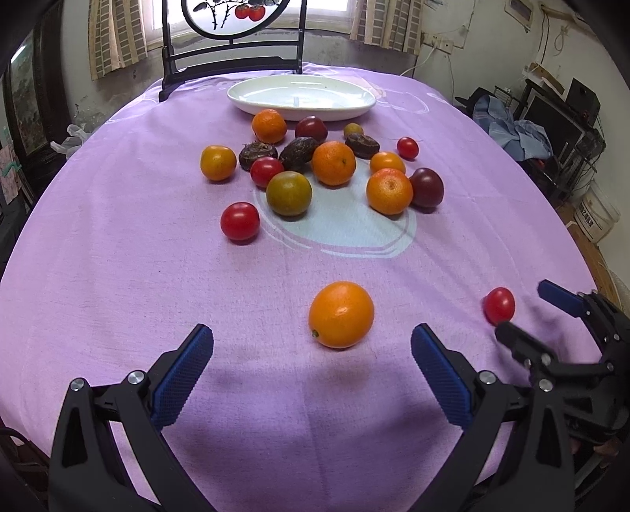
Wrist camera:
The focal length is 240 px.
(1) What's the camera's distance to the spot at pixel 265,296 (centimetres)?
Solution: 15.9cm
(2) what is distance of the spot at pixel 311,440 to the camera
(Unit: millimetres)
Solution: 106mm
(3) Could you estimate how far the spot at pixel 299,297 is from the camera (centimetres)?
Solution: 16.0cm
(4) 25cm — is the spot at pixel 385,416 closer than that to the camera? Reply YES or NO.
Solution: YES
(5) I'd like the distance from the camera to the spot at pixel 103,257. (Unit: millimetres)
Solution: 160mm
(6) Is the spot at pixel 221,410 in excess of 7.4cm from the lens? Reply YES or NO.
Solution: YES
